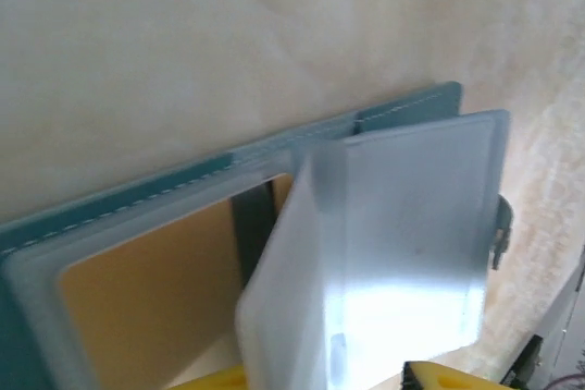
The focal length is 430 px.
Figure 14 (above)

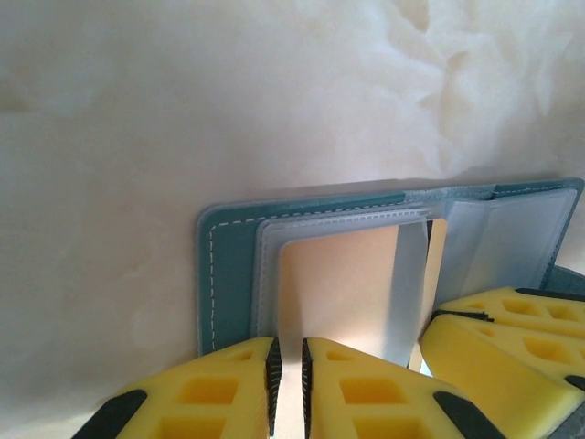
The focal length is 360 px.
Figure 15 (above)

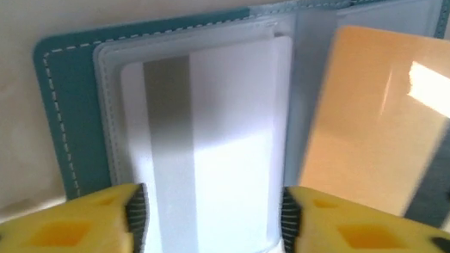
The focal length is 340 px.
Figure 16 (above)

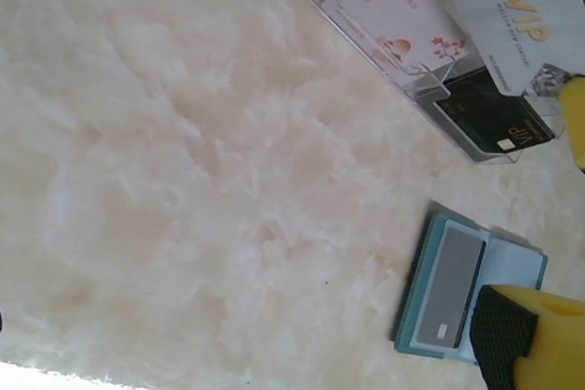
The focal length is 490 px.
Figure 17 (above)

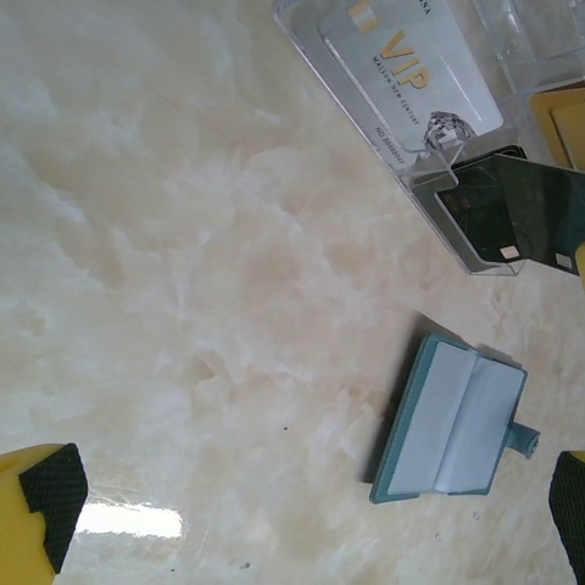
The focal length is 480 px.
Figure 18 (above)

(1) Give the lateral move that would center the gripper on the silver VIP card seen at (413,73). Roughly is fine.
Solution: right by 4cm
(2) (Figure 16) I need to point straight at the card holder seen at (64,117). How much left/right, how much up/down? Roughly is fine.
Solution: left by 4cm, up by 3cm
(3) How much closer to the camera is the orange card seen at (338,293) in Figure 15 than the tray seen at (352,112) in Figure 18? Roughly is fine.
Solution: 12cm
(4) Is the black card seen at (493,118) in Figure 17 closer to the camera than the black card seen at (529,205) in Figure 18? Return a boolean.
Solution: false
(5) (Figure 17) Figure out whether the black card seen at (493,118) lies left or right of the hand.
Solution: right
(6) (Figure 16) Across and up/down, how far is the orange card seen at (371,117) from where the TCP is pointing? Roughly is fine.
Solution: right by 5cm, up by 2cm
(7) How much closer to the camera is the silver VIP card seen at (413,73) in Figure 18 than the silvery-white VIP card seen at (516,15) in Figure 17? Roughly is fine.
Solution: 3cm
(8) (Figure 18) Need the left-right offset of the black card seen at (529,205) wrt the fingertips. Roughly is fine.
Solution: right by 11cm
